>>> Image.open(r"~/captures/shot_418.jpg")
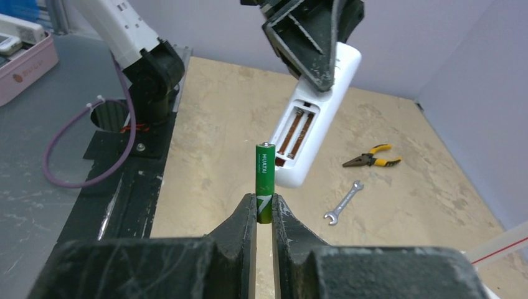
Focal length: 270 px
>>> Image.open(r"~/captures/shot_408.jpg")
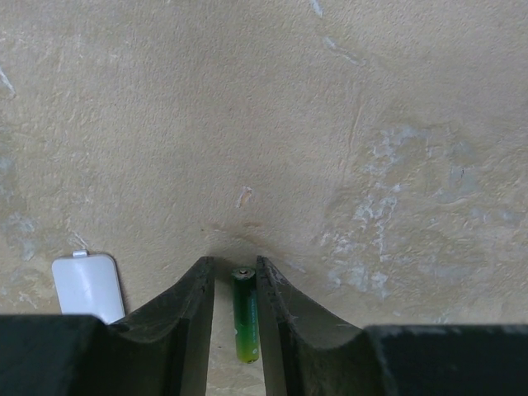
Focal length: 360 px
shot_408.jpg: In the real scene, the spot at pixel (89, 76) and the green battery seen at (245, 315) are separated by 111 mm, point to point.
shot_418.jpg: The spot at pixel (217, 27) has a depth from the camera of 692 mm.
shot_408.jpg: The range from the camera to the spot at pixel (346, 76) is 131 mm.
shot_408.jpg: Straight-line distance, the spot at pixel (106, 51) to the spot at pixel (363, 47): 90 mm.
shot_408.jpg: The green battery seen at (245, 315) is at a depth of 150 mm.
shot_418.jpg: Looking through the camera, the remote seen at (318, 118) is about 231 mm away.
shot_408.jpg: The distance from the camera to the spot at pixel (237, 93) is 130 mm.
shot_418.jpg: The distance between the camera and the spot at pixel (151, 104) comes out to 461 mm.
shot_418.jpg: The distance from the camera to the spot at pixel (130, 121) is 501 mm.
